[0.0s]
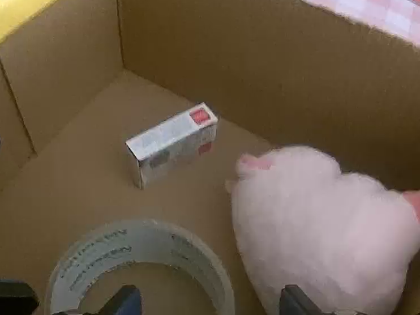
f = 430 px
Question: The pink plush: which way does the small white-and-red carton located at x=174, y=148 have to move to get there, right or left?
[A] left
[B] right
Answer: [B]

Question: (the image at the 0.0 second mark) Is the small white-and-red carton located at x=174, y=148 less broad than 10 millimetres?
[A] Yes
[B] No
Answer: [B]

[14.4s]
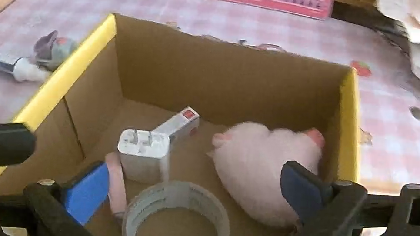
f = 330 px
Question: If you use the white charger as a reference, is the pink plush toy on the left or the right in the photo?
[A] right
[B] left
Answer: [A]

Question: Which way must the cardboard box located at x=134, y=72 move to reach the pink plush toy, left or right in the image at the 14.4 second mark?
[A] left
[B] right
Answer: [B]

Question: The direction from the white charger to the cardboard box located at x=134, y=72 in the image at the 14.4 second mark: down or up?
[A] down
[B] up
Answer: [B]

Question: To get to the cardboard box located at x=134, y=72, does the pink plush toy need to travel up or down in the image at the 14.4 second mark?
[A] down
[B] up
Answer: [B]

